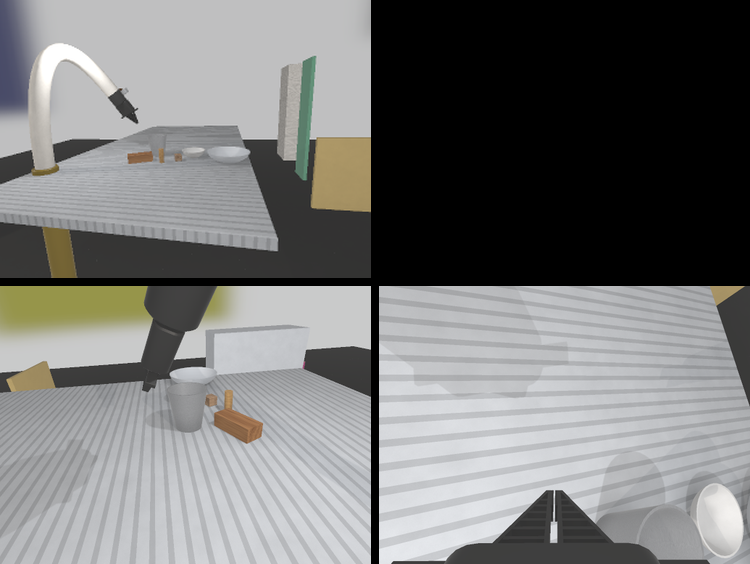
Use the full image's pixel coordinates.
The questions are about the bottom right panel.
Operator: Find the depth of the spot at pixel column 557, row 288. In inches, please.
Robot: Approximately 15.7 in
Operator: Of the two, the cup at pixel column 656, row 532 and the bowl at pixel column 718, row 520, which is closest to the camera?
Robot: The cup
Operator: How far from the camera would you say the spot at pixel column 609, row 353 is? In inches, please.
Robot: Approximately 16.3 in
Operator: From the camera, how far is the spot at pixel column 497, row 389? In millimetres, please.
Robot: Approximately 315 mm
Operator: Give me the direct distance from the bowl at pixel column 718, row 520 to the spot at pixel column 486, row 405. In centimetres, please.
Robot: Approximately 40.8 cm
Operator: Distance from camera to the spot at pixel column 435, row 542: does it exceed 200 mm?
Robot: Yes
